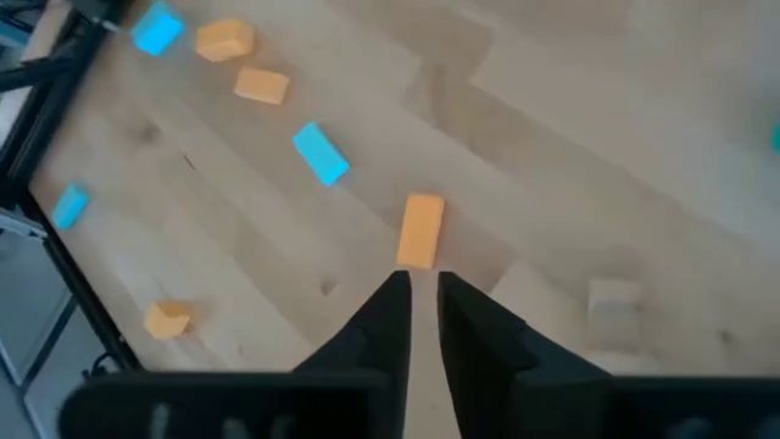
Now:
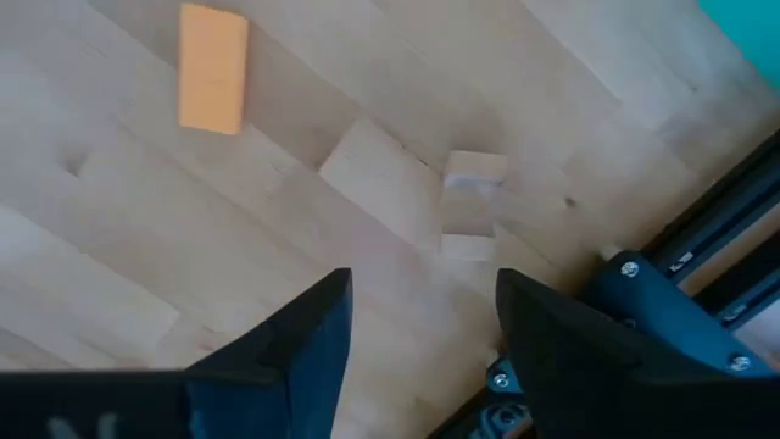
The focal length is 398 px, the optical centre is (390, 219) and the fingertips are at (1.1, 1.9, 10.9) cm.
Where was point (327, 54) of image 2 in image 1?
[495, 218]
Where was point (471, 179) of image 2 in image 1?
[608, 302]
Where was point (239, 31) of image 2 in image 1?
[439, 205]
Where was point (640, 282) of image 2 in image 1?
out of view
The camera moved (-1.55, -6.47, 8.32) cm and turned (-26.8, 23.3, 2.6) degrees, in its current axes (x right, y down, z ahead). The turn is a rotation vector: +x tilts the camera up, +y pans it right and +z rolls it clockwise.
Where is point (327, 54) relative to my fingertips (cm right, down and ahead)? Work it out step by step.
In image 1: (495, 218)
Lens distortion: small
Without the rotation = (495, 218) rotated by (26.8, -23.3, -2.6) degrees = (325, 15)
Shift in y = 15 - 54 = -39 px
Pixels from centre = 15 - 219 = -204 px
Depth = (focal length × move down - pixels from centre × move ahead) / shift = (398 × (-6.47) - (-204) × 8.32) / (-39) = (-2575.06 - (-1697.28)) / (-39) = -877.78 / (-39) = 22.5 cm
Right of the camera = (x - centre x) × depth / focal length = (327 - 390) × 22.5 / 398 = -3.6 cm
Down from the camera = (y - centre y) × depth / focal length = (54 - 219) × 22.5 / 398 = -9.3 cm
From the fingertips = (right, down, depth) - fingertips = (-3.6, -9.3, 22.5) - (1.1, 1.9, 10.9) = (-4.7, -11.2, 11.6) cm
Is that point where the fingertips would close? no
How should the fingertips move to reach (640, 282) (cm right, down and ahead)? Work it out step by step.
In image 1: out of view, so can't triangulate
Estimated depth ≈ 22.6 cm
Right of the camera ≈ 14.4 cm
Down from the camera ≈ 3.6 cm
From the fingertips = (right, down, depth) - fingertips = (14.4, 3.6, 22.6) - (1.1, 1.9, 10.9) = (13.3, 1.7, 11.7) cm
Is that point where the fingertips would close? no
